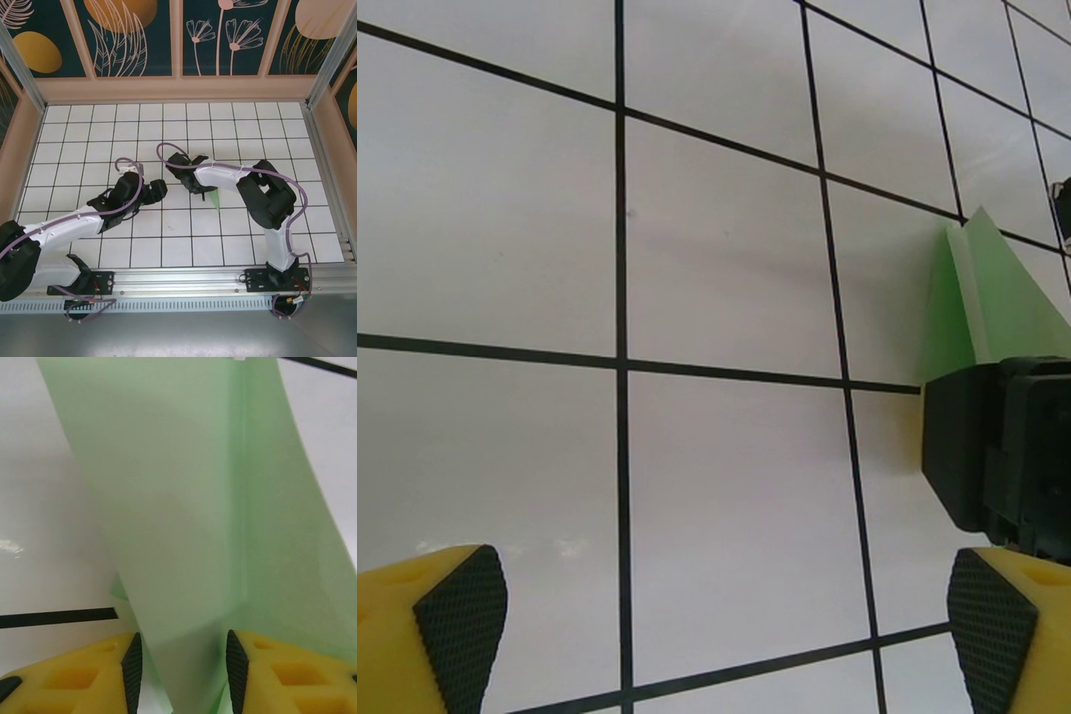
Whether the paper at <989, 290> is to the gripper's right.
Yes.
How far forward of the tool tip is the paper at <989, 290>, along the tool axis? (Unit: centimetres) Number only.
22.3
